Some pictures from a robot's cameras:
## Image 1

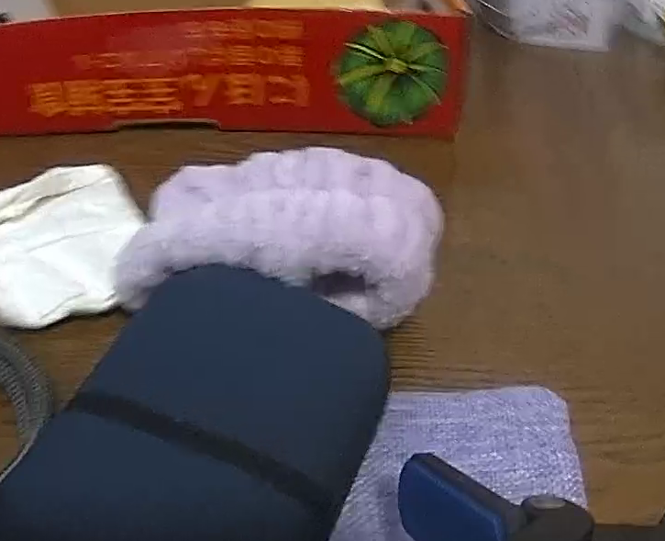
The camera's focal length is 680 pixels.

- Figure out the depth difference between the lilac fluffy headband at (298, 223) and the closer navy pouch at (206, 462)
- 5.9 centimeters
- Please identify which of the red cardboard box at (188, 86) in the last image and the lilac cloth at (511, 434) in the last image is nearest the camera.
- The lilac cloth
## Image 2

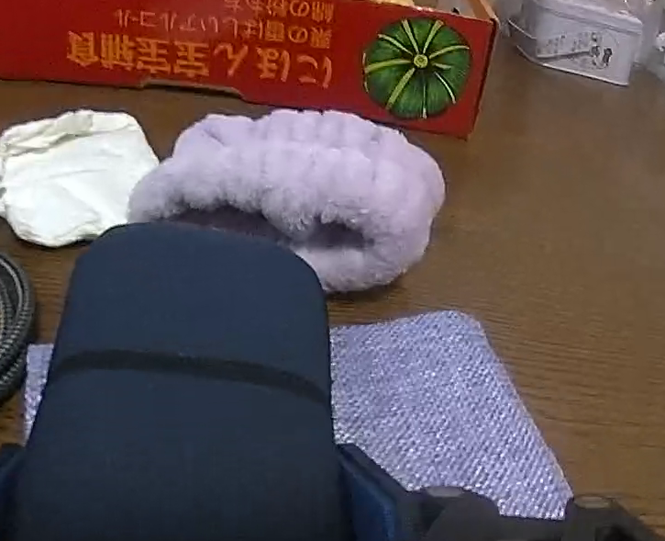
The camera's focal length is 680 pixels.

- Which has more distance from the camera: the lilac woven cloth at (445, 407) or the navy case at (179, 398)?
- The lilac woven cloth
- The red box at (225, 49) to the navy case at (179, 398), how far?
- 28.3 centimeters
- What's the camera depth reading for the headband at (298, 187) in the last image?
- 20.8 centimeters
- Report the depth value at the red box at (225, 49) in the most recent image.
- 35.7 centimeters
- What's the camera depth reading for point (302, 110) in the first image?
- 35.6 centimeters
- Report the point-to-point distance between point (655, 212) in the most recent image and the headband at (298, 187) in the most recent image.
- 23.6 centimeters
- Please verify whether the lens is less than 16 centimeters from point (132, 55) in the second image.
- No
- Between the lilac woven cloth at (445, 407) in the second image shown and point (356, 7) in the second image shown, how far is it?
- 22.9 centimeters
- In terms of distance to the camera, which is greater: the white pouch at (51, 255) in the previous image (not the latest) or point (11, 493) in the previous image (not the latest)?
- The white pouch at (51, 255) in the previous image (not the latest)
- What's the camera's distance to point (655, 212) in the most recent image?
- 34.7 centimeters
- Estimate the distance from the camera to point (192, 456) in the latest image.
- 10.5 centimeters
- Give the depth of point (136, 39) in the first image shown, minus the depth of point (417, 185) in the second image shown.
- 11.0 centimeters
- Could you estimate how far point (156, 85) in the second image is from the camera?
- 37.4 centimeters
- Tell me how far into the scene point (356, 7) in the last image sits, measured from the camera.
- 33.8 centimeters
